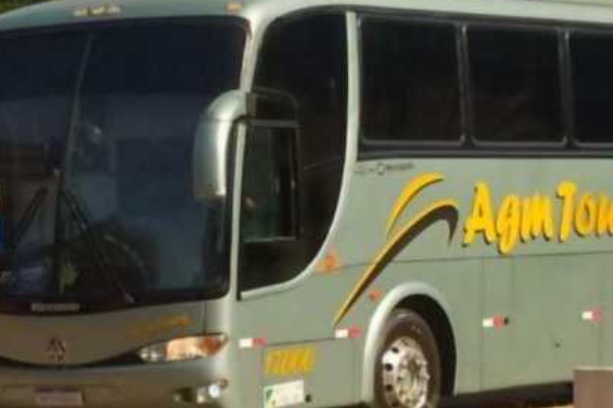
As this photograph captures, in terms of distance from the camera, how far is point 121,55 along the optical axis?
698 inches

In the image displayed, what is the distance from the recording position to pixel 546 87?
20.4 m

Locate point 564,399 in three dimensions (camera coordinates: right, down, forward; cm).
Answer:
(243, 184, 2281)

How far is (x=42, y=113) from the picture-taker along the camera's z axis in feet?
58.2

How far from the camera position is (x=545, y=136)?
20271mm

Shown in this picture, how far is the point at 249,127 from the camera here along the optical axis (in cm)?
1712

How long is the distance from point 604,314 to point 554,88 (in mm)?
2004

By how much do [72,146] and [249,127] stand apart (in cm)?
133

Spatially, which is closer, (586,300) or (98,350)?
(98,350)

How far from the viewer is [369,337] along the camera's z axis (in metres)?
18.3

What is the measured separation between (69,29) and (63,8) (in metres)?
0.34

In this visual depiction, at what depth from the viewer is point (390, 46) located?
18.8 m

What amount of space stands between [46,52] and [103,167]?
125 centimetres

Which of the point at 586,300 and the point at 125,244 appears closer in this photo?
the point at 125,244

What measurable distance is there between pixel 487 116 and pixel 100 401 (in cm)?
444

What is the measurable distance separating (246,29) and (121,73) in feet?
3.24

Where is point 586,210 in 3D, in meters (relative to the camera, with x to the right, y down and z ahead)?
(2.38, 0.06, 20.56)

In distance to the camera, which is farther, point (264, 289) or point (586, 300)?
point (586, 300)

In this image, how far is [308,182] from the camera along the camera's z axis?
17800 mm

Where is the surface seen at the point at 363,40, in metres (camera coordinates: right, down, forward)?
(0.44, -1.24, 18.51)

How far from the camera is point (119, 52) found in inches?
698
